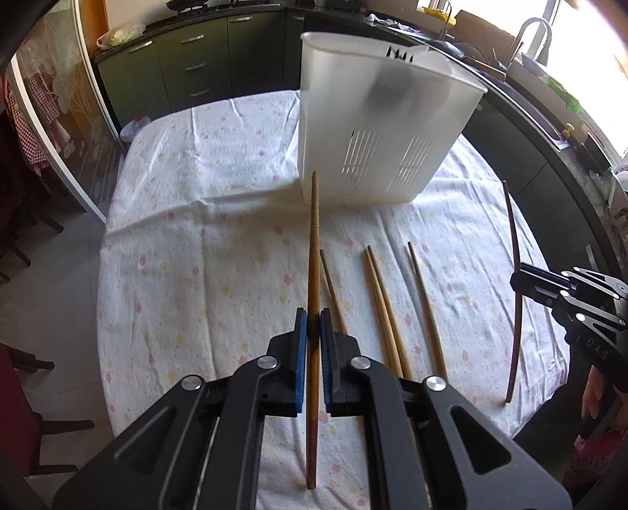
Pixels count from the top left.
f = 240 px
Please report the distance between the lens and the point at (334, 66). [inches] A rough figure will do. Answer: Approx. 4 inches
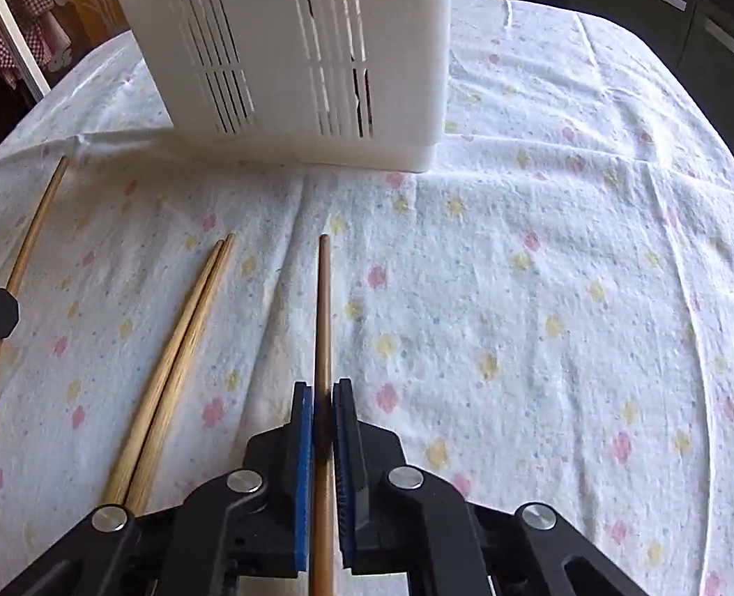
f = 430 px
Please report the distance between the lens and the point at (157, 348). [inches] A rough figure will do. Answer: Approx. 6 inches
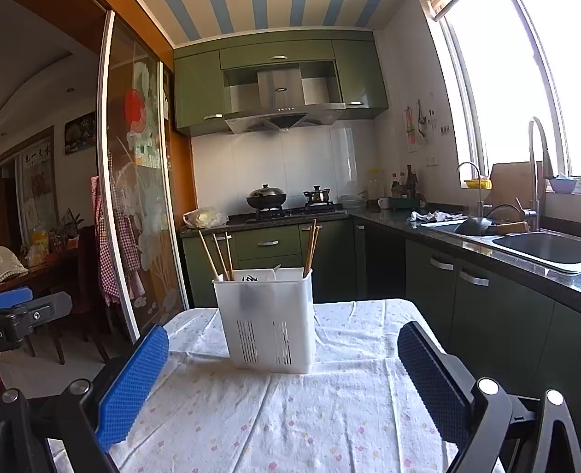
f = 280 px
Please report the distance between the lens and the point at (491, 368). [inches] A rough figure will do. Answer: Approx. 22 inches
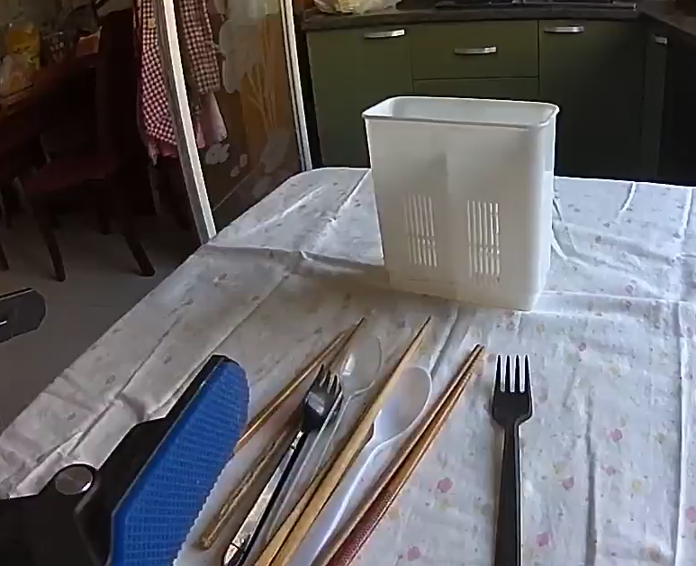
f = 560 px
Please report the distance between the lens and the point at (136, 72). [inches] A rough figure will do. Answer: Approx. 62 inches
